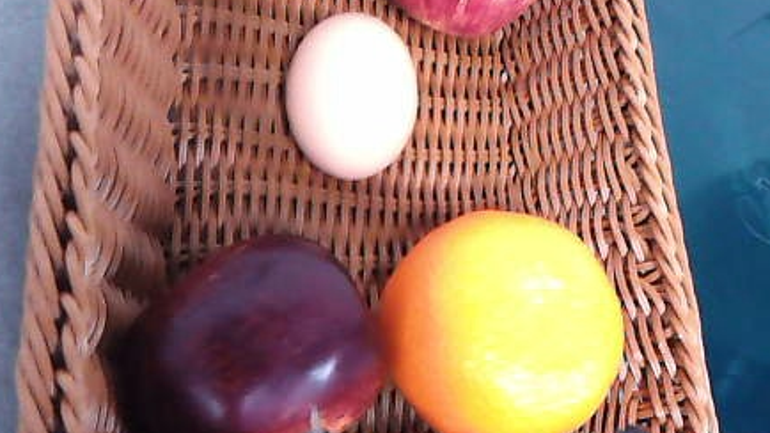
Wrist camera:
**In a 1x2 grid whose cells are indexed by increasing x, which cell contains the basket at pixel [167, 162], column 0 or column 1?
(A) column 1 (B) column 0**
(B) column 0

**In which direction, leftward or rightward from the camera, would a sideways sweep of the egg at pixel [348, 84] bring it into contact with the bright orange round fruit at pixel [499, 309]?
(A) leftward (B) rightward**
(B) rightward

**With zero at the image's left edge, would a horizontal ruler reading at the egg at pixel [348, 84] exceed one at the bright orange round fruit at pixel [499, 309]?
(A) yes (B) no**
(B) no

